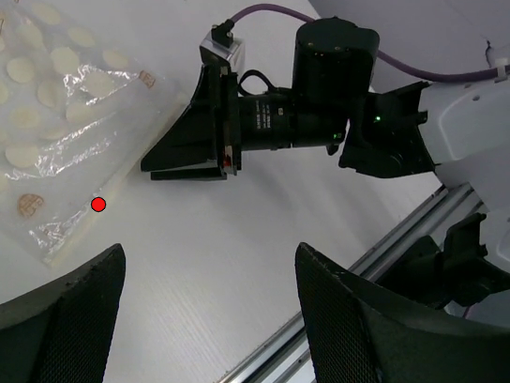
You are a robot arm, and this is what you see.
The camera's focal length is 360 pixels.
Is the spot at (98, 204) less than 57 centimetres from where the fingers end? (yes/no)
Yes.

